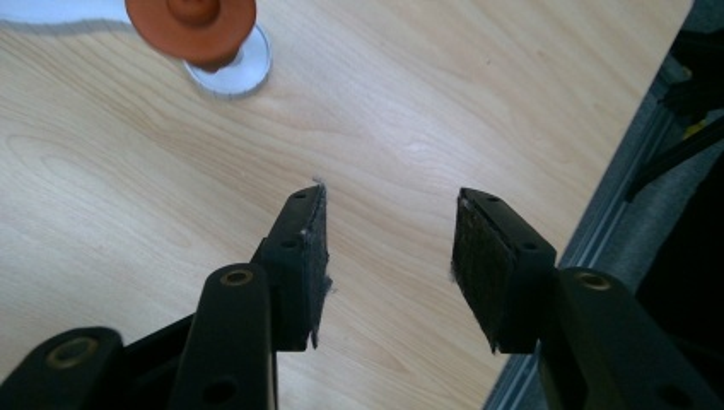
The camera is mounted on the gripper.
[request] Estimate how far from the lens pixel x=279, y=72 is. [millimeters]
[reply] 270 millimeters
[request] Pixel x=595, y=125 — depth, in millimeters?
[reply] 351 millimeters
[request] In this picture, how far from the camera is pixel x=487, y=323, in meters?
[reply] 0.084 meters
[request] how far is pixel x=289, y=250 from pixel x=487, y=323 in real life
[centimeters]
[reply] 4.7 centimeters
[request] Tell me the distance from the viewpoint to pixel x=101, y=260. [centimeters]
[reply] 24.4 centimeters
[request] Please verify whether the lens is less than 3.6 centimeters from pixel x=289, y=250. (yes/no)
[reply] No
